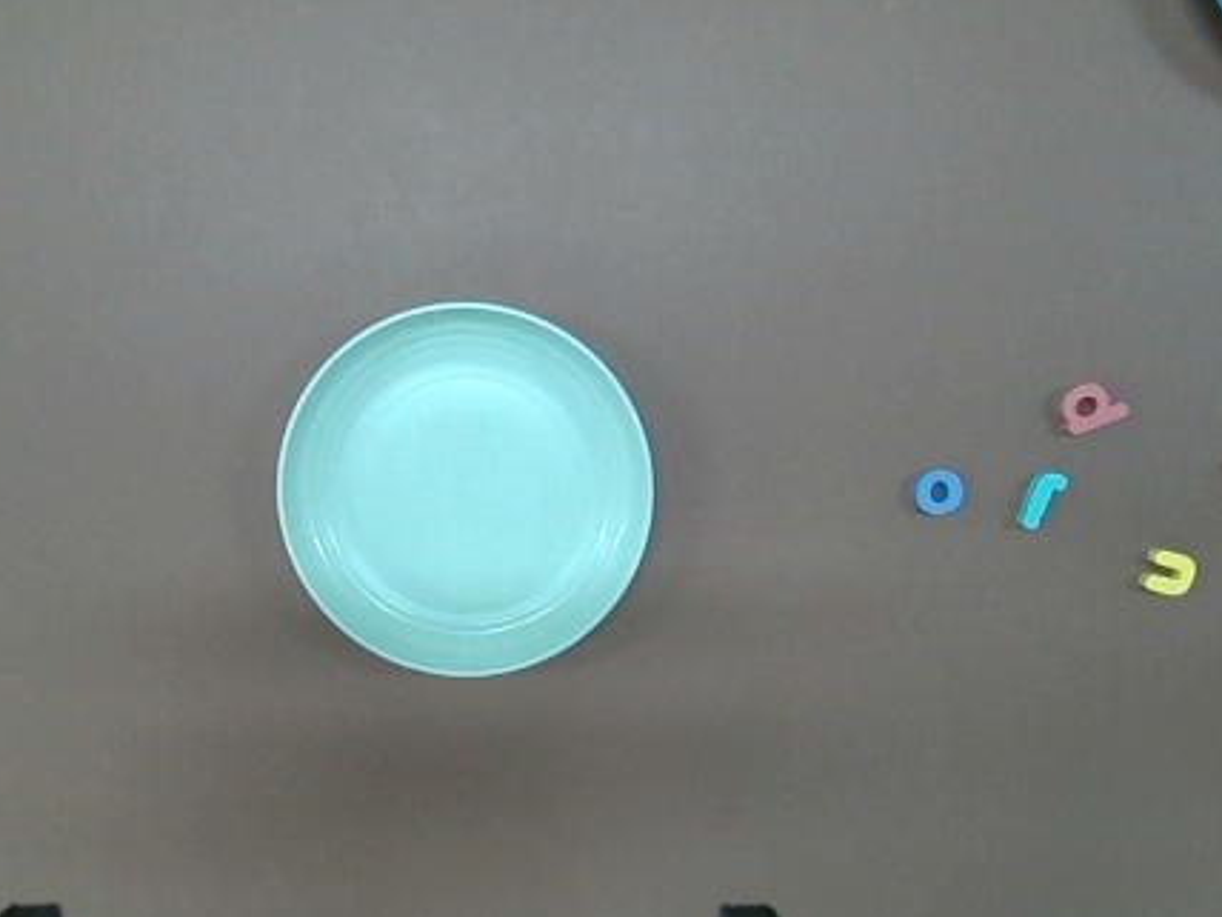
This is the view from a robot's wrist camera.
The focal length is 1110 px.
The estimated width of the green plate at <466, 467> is 20 centimetres.
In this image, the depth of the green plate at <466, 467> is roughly 60 centimetres.
